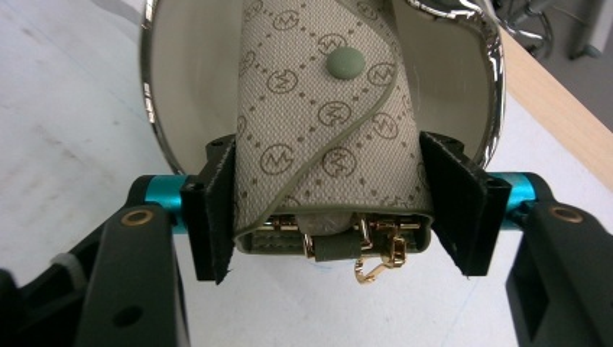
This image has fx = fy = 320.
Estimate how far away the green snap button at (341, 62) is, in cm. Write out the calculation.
Physical size ≈ 1.2 cm
Edge pixels: (327, 62), (365, 62)
Size in the image = 365 - 327 = 38 px
Distance from the camera = focal length · physical size / size in the image = 320 · 1.2 / 38 = 10.1 cm
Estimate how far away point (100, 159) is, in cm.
16.6
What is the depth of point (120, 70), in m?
0.179
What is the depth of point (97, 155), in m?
0.167
